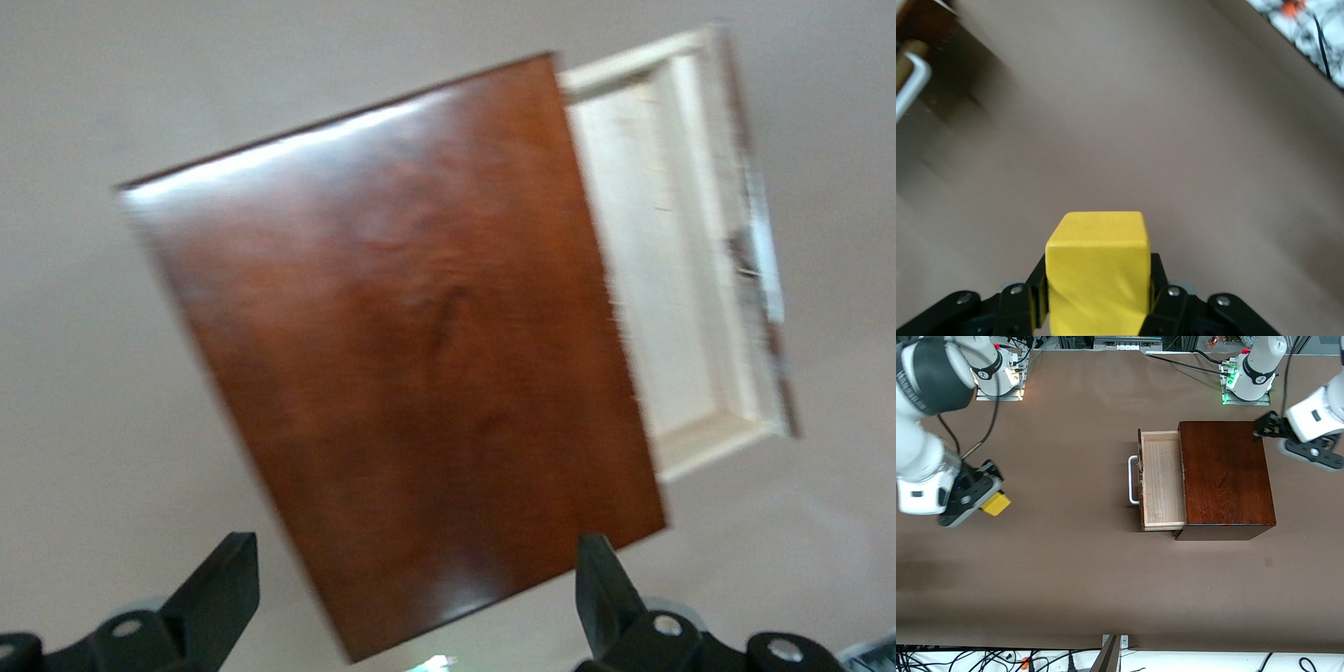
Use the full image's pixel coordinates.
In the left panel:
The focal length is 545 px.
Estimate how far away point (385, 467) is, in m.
0.354
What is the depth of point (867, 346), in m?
0.661
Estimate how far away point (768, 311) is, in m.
0.413
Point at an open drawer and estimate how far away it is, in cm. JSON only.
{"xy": [672, 266], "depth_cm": 46.5}
